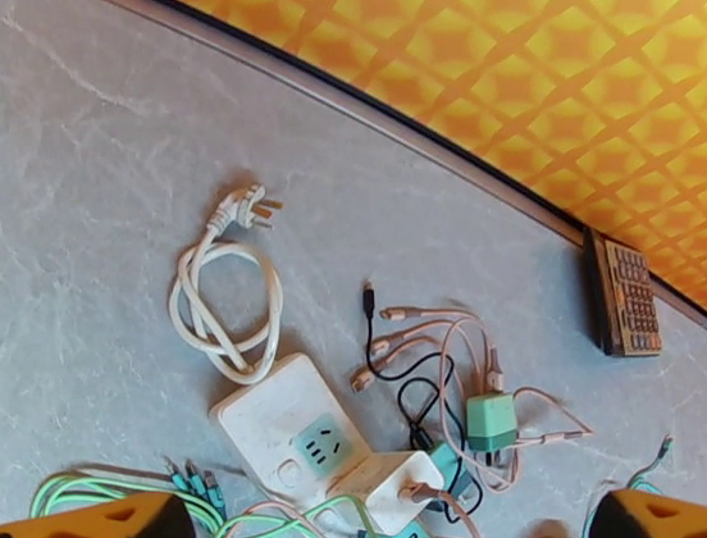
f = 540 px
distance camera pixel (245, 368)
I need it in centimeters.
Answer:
roughly 35.1 cm
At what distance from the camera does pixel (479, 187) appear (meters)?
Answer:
roughly 0.546 m
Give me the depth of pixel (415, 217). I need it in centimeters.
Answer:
roughly 48.9 cm
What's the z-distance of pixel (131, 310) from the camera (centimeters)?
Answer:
roughly 33.9 cm
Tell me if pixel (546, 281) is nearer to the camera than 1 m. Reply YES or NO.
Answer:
YES
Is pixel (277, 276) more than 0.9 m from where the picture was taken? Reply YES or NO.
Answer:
NO
